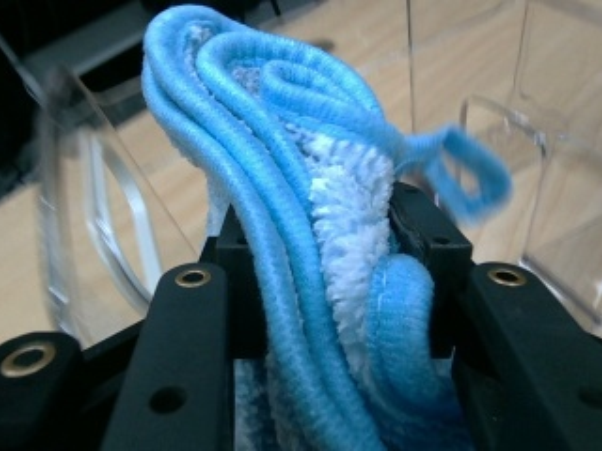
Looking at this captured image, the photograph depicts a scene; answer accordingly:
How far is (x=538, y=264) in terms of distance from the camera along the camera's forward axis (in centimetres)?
21.2

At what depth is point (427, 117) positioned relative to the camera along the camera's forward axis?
0.32 metres

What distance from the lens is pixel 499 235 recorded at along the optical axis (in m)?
0.23

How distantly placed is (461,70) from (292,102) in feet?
1.01

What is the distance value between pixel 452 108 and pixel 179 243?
230 mm

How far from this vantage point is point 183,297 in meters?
0.07

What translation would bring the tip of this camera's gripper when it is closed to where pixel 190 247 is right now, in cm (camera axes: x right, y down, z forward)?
(-8.5, 1.3, 16.9)

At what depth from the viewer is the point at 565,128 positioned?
0.898 feet

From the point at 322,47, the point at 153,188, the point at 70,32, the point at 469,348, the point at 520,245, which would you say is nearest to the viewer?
the point at 469,348

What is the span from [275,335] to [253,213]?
2.4cm

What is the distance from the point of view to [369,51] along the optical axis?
1.343 feet

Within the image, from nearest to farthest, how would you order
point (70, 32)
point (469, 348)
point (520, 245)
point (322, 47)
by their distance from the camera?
point (469, 348) < point (520, 245) < point (322, 47) < point (70, 32)

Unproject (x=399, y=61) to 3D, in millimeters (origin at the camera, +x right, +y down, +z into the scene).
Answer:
(93, -154, 383)

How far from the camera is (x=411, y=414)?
73mm

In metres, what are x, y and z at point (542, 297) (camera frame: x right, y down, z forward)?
(0.040, 0.012, 0.068)

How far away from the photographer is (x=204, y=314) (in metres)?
0.06

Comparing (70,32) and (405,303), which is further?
(70,32)

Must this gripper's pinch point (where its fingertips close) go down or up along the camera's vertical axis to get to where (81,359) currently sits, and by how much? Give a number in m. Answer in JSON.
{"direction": "down", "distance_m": 0.018}

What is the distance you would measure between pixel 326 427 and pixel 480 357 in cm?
2.9

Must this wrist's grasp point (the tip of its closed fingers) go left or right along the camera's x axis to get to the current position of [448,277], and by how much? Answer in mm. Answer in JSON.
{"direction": "right", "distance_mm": 19}

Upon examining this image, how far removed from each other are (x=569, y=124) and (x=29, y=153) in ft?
7.06

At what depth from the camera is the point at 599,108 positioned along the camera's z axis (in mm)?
280

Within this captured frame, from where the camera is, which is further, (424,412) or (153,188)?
(153,188)

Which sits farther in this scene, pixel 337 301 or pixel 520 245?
pixel 520 245

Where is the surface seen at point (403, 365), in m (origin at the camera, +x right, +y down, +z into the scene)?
(0.018, 0.025, 0.072)

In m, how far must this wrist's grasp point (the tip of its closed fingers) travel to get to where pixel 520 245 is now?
0.16
